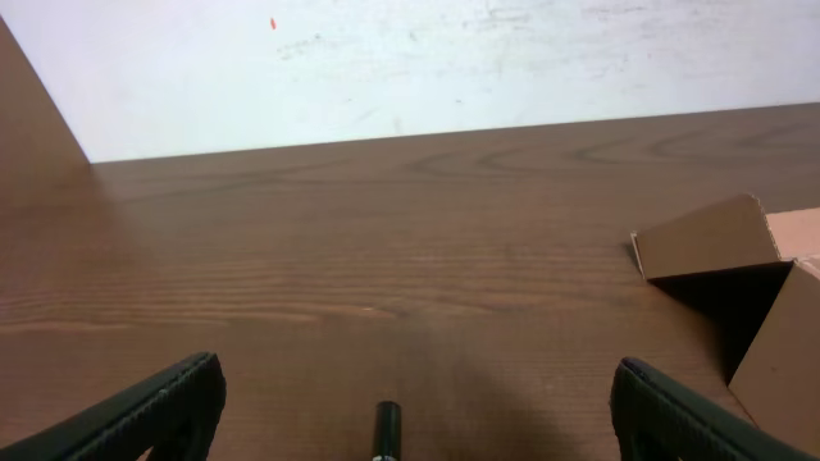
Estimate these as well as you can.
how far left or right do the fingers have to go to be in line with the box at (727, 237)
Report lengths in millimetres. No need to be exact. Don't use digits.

right: one hundred seventy-five millimetres

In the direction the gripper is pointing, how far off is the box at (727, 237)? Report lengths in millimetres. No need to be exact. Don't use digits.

one hundred thirty-four millimetres

